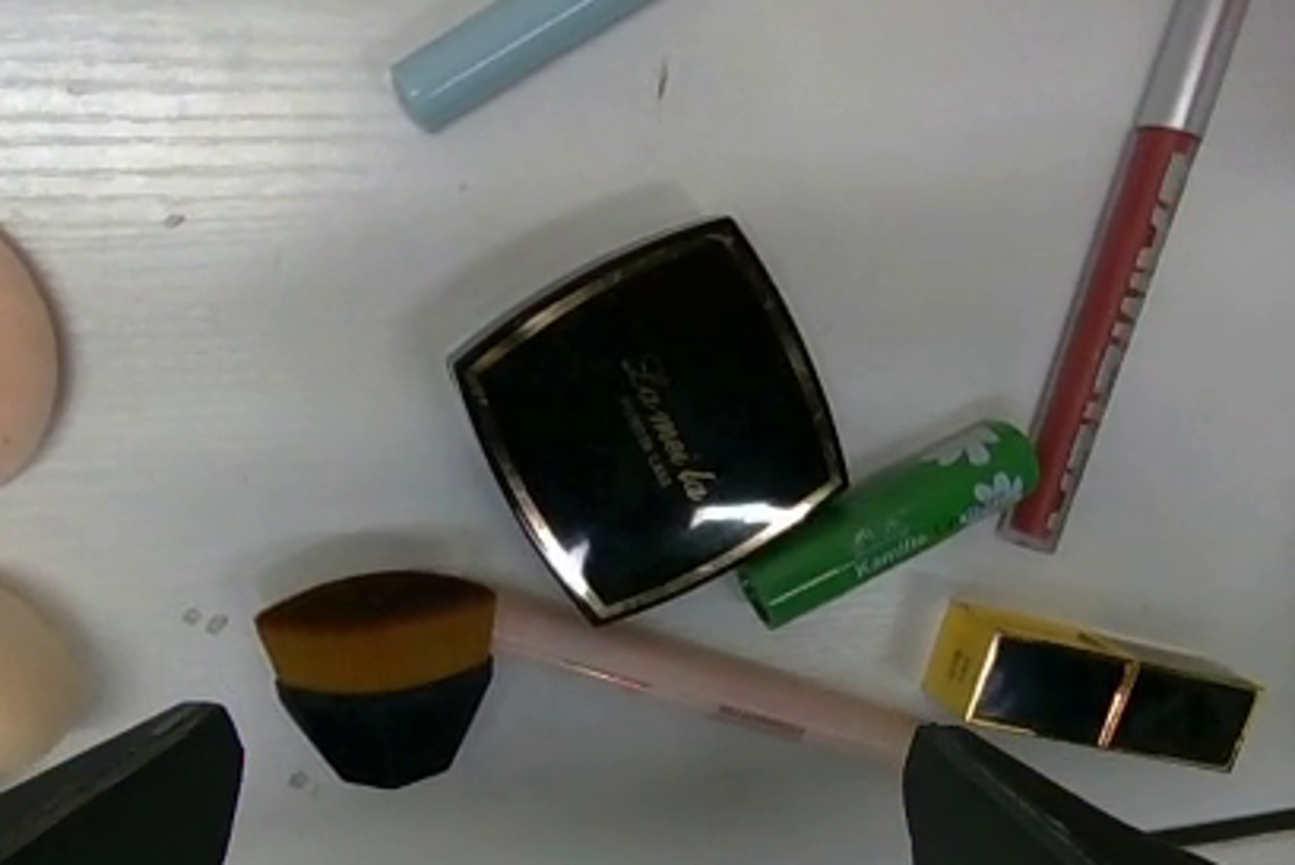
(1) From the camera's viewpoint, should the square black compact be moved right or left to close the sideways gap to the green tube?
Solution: Right
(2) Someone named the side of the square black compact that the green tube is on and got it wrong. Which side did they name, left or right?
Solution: Left
